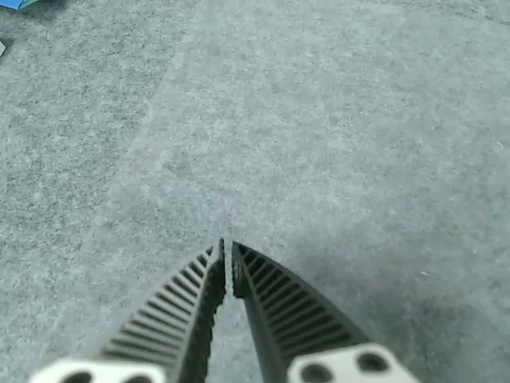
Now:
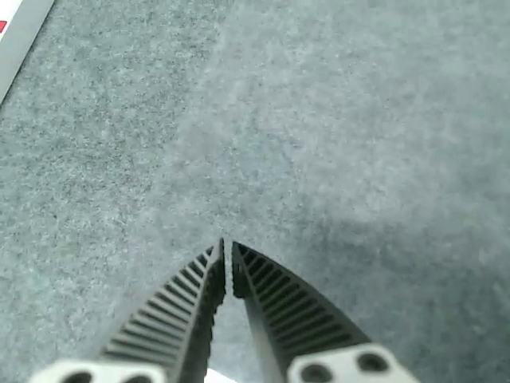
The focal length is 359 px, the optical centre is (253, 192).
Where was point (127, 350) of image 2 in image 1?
on the gripper
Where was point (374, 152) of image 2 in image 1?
[277, 211]
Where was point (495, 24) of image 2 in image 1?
[368, 109]
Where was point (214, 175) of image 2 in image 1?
[141, 233]
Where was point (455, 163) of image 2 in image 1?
[339, 220]
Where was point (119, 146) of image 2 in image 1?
[51, 207]
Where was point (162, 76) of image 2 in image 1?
[94, 143]
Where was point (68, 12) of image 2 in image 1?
[5, 81]
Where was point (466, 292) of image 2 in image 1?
hidden
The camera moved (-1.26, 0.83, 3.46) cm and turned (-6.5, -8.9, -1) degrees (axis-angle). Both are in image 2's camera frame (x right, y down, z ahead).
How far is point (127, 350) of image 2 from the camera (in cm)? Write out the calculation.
Same point in image 1: it moves with the camera, so can't triangulate
Depth by eye ≈ 8.2 cm
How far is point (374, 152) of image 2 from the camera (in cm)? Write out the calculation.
Same point in image 1: (277, 211)
Lens distortion: small
Corrected for the turn = (277, 211) rotated by (6.5, 8.9, 1) degrees = (334, 171)
Parallax in x = 334 - 374 = -40 px
Pixels from centre = 334 - 253 = 81 px
Depth = (focal length · move right - pixels from centre · move ahead) / parallax = (359 · (-1.26) - 81 · 3.46) / (-40) = (-452.34 - 280.26) / (-40) = -732.6 / (-40) = 18.3 cm
